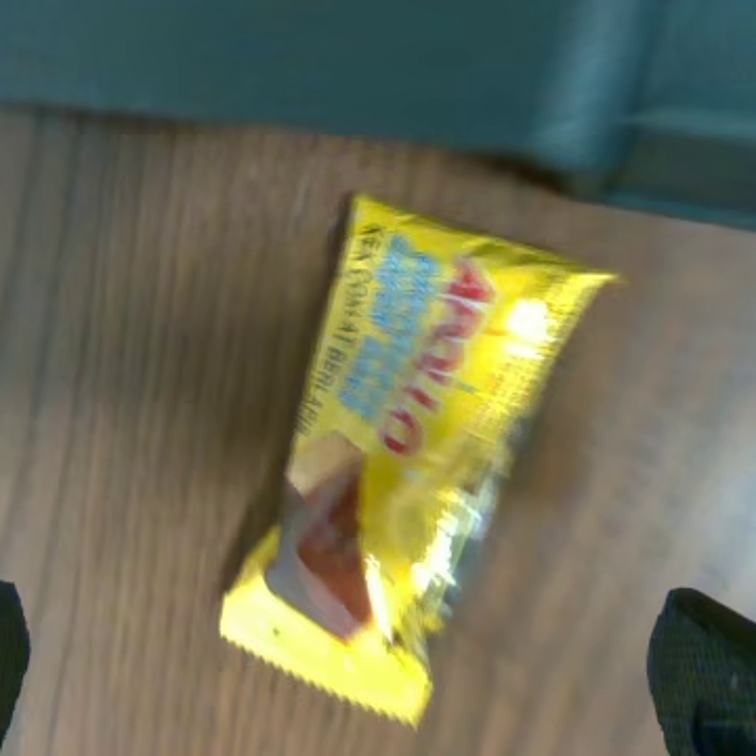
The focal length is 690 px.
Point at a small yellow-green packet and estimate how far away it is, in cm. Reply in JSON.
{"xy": [456, 307], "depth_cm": 13.1}
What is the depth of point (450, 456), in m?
0.135
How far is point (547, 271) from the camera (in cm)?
12.7
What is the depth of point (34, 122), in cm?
17.9
